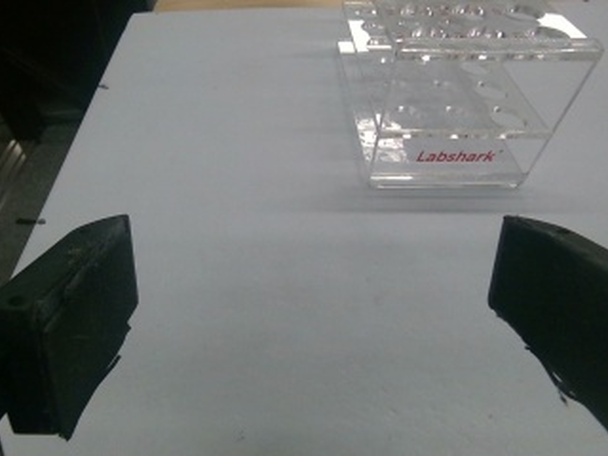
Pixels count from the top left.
**Please tell me the depth of the spot at (401, 181) as seen from the camera. Roughly is fine. Write numbers in words.**
Two hundred fifteen millimetres.

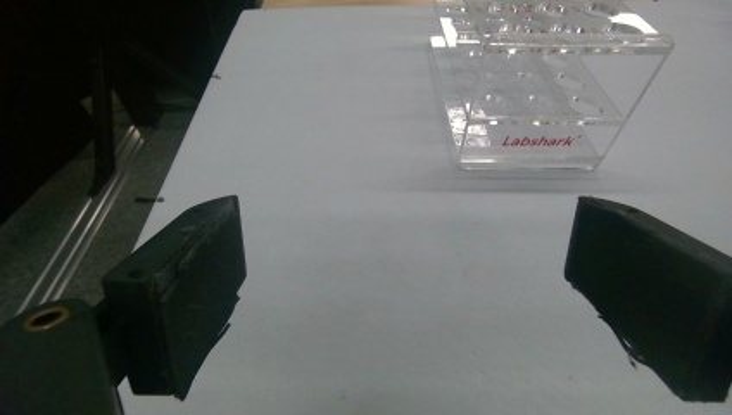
**Please tell me the depth of the spot at (173, 135) as seen from the camera. Roughly is fine. Write numbers in words.**
One thousand three hundred millimetres.

